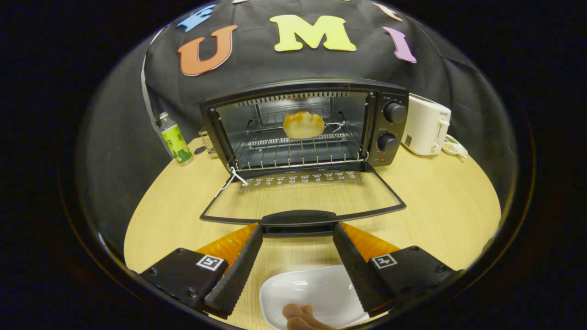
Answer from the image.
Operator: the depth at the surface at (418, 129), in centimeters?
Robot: about 25.9 cm
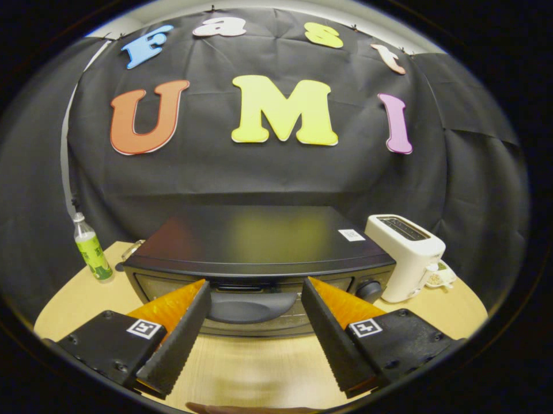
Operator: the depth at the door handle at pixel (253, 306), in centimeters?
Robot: about 13.9 cm
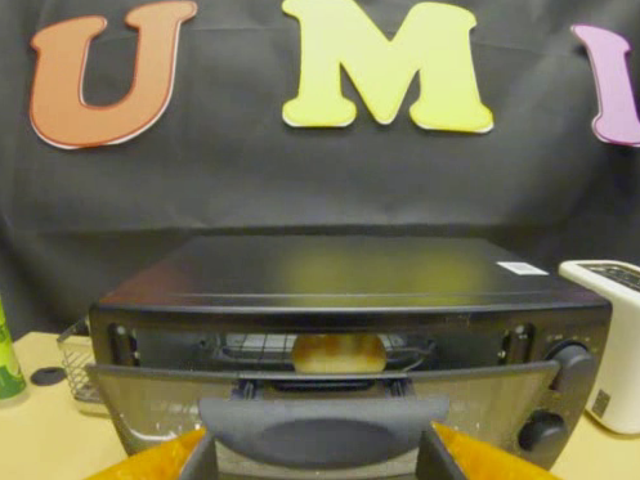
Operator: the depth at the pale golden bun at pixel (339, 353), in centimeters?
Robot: about 22.3 cm
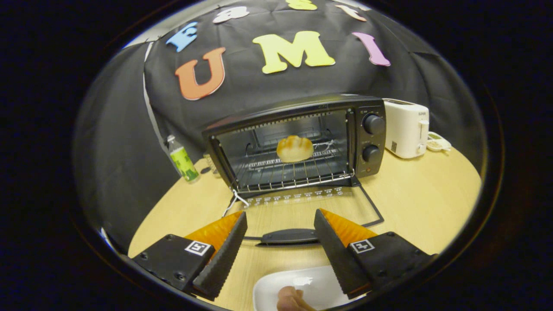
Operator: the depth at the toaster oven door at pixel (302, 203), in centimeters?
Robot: about 26.5 cm
